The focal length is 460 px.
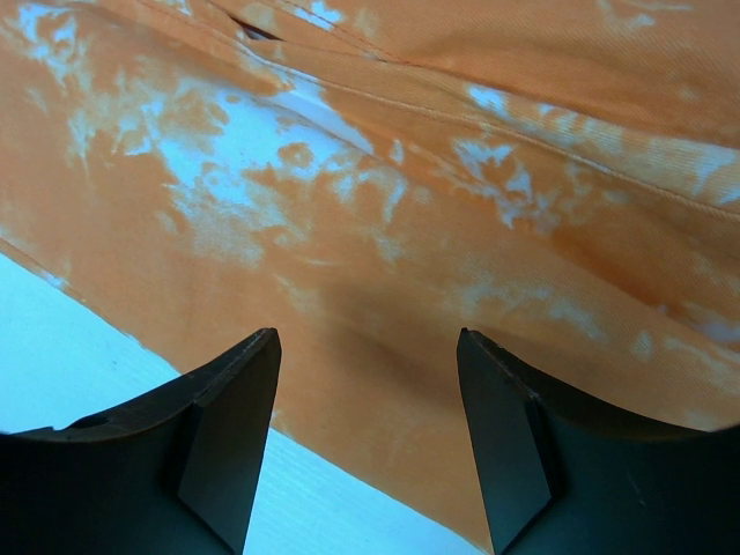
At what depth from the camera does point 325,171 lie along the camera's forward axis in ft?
0.582

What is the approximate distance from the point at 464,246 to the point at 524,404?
0.089 meters

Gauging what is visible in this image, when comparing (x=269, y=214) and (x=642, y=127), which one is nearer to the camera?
(x=642, y=127)

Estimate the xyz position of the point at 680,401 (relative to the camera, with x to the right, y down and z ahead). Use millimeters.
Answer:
(105, 42, 150)

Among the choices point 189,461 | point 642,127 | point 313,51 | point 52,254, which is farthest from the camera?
point 52,254

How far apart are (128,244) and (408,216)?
0.454 feet

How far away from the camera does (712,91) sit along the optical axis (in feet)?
0.415

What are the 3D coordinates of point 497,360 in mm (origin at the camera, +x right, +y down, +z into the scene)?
(31, 20, 109)

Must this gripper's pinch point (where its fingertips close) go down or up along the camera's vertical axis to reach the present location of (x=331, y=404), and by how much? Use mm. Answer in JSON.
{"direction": "down", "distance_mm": 35}

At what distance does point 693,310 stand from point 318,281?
133 millimetres

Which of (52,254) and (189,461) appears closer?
(189,461)

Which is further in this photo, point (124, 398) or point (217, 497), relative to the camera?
point (124, 398)

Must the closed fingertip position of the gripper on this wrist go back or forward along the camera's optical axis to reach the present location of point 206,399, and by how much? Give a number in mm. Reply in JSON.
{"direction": "back", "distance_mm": 61}

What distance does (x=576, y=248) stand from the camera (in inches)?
6.15

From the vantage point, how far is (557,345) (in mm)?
161

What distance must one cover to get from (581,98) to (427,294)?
0.083 metres

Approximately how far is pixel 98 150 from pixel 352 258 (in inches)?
5.32

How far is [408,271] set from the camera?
0.175 m

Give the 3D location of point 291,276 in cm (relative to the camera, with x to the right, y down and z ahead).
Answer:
(-3.1, 0.0, 19.2)

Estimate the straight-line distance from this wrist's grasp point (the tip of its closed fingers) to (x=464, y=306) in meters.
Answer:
0.044

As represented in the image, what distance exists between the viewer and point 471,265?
16.6 cm

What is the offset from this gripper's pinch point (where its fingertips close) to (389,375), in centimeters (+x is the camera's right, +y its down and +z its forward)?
(0.9, 2.0, 3.8)

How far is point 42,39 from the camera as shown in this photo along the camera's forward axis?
21.0 centimetres

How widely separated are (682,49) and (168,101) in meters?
0.185

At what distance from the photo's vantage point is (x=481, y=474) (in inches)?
4.63

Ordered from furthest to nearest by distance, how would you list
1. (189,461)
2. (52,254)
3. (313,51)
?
(52,254)
(313,51)
(189,461)

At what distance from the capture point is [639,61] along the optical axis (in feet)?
0.426
